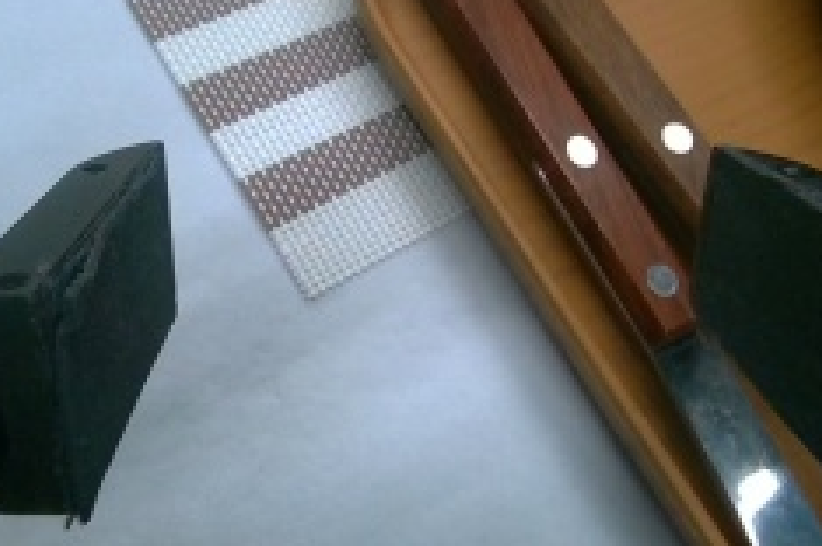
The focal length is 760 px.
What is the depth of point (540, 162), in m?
0.146
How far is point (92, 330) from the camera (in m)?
0.074
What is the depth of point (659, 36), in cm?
17.2
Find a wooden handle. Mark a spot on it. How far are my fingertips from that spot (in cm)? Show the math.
Where the fingertips would meet: at (421, 232), depth ~ 11.4 cm
Wooden handle: at (484, 22), depth ~ 15.3 cm
Ahead = object depth - fingertip depth = 15.3 - 11.4 = 3.9 cm
Right of the fingertips ~ 1.6 cm
Down from the fingertips ~ -4.0 cm
Straight-line distance = sqrt(ahead**2 + right**2 + down**2) = sqrt(3.9**2 + 1.6**2 + (-4.0)**2) = 5.8 cm
